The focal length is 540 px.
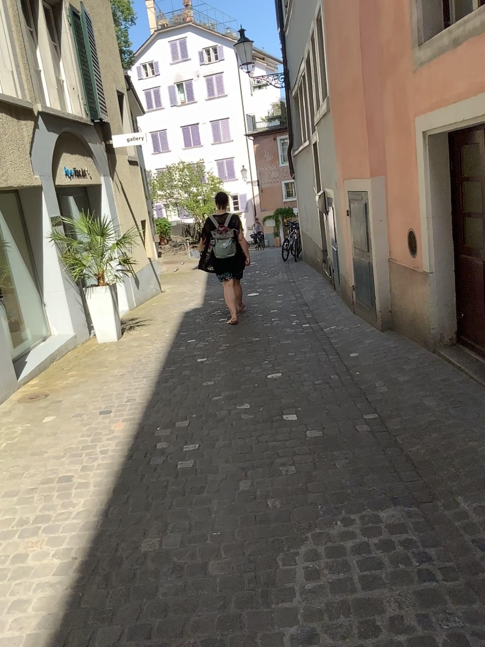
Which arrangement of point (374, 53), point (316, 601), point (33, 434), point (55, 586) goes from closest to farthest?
1. point (316, 601)
2. point (55, 586)
3. point (33, 434)
4. point (374, 53)

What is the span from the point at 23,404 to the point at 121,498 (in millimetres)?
2169

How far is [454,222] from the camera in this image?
3979 mm

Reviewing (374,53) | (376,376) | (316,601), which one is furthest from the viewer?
(374,53)

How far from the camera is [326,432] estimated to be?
3.27 meters

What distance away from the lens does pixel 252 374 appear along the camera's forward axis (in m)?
4.53

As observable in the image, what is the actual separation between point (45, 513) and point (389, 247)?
354 cm

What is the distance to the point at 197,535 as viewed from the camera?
2.36m

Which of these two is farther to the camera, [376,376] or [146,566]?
[376,376]

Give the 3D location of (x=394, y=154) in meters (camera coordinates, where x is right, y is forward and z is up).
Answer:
(1.23, 4.39, 1.36)

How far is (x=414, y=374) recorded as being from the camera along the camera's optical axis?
4.00 metres

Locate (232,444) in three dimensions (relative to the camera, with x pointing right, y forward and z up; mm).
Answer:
(-66, 3232, -738)

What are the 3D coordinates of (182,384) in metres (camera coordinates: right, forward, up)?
(-0.51, 4.48, -0.52)

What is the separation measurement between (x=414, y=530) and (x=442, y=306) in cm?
233

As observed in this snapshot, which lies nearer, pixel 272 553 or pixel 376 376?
pixel 272 553

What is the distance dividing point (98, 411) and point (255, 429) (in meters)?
1.33

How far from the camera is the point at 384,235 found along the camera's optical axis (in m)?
4.93

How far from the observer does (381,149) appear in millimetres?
4637

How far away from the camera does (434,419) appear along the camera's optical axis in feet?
10.4

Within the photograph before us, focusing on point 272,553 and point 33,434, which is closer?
point 272,553

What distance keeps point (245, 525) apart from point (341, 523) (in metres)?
0.42

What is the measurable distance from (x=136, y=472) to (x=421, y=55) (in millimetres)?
3291

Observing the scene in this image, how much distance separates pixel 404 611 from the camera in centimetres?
181
